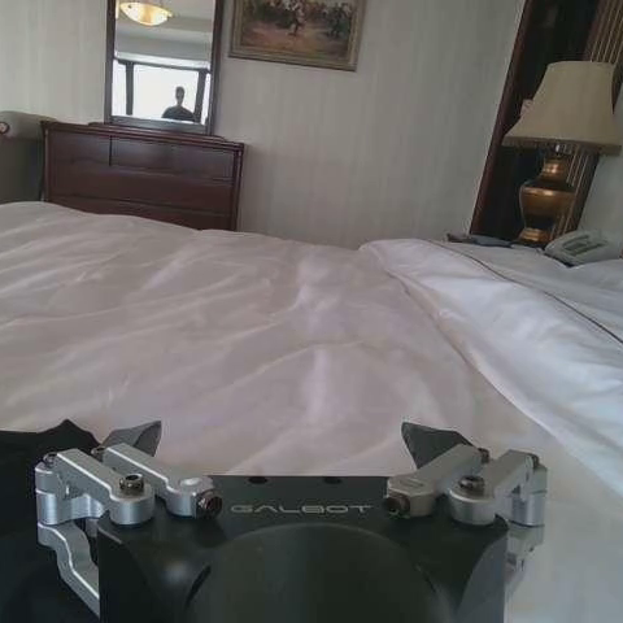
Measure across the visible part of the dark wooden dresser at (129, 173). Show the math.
Actual span ≈ 112.2 cm
Opposite edges: (45, 164), (238, 186)
Span in the image = √((238 − 45)² + (186 − 164)²) = 194 px
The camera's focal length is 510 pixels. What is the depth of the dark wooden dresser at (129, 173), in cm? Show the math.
Distance from the camera = focal length × actual span / span in the image = 510 × 112.2 / 194 = 295.0 cm
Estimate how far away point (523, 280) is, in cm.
90.2
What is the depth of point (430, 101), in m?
3.201
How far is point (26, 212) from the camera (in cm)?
136.0
